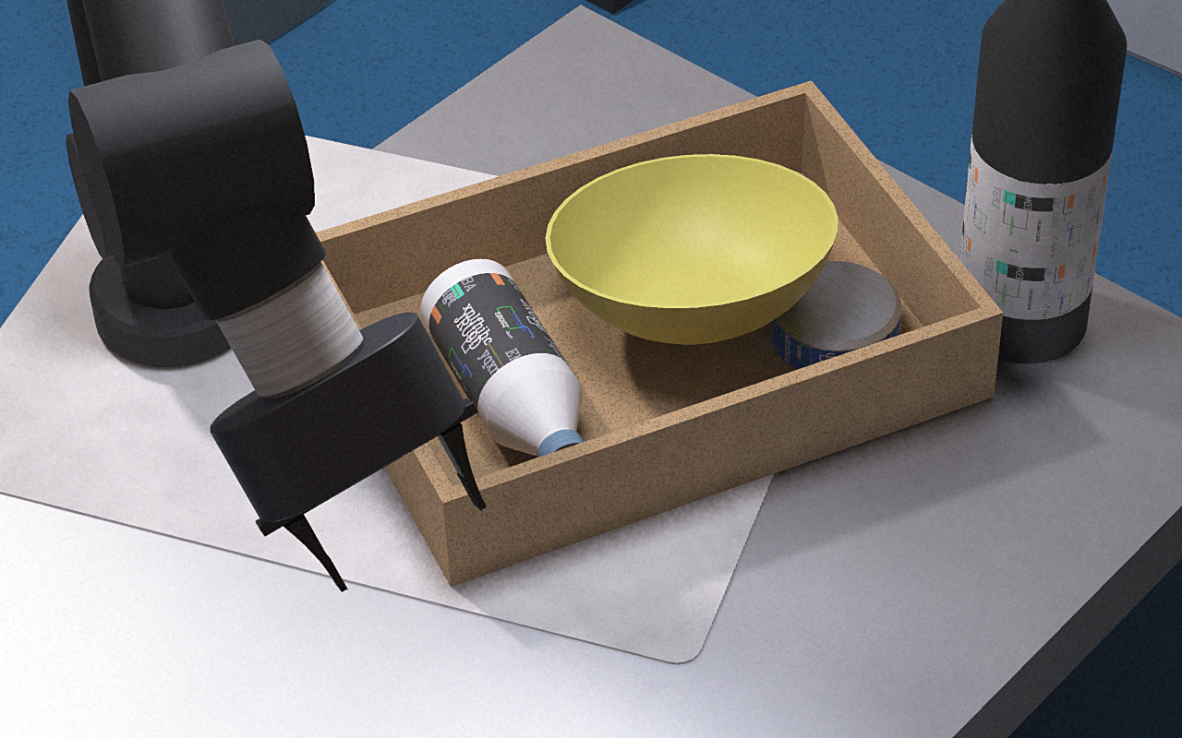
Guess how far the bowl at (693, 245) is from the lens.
1.8m

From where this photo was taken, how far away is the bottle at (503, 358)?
1.7m

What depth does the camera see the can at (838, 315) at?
1.8m

